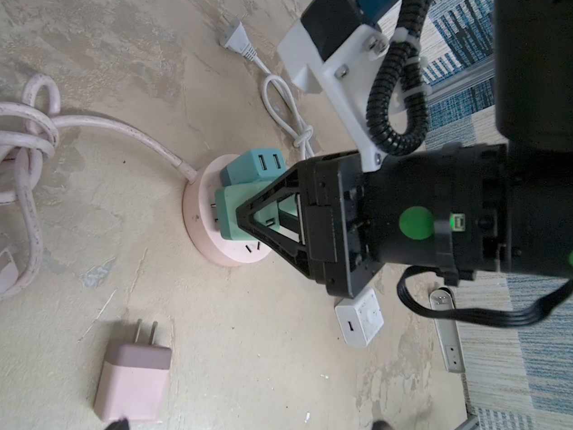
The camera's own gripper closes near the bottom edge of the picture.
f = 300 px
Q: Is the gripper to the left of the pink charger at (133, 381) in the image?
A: no
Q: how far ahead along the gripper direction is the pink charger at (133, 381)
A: Approx. 80 mm.
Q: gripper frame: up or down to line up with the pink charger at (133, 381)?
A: Down.
